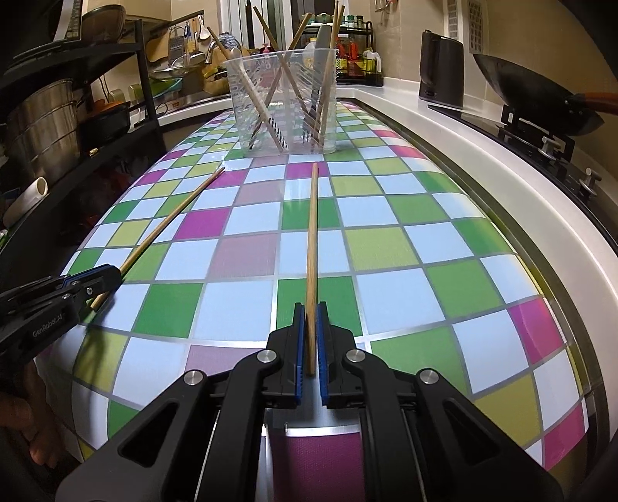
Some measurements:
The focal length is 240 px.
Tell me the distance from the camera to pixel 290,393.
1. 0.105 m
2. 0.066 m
2
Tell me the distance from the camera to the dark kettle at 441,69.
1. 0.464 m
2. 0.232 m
1
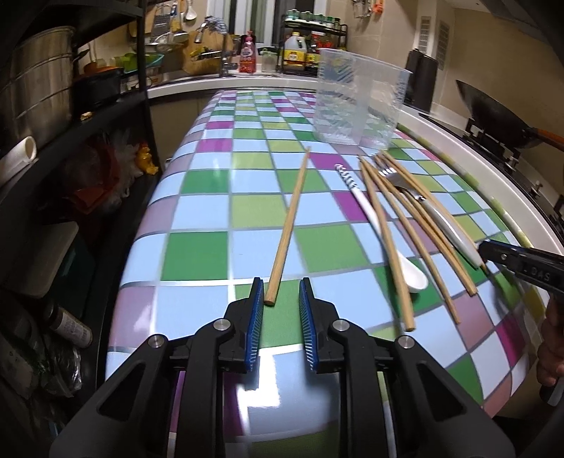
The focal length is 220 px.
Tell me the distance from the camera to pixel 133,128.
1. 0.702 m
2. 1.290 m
1
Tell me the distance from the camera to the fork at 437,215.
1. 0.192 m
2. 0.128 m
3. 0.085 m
1
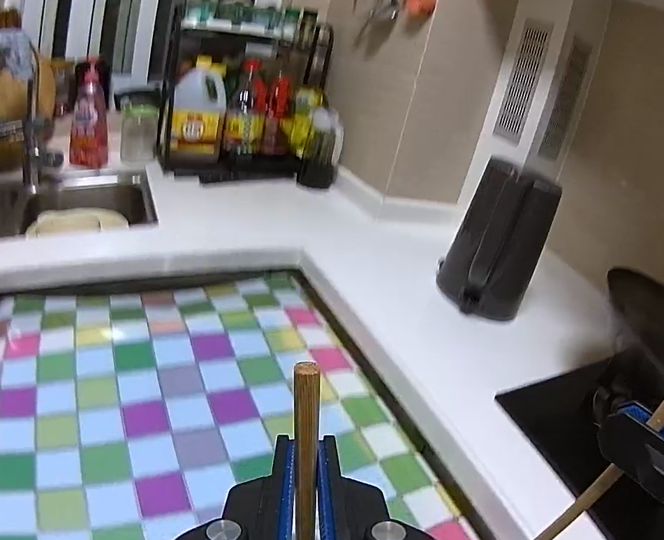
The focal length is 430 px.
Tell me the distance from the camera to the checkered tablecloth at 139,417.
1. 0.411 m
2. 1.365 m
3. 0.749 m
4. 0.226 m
1
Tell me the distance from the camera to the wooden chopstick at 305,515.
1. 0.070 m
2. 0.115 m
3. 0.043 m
2
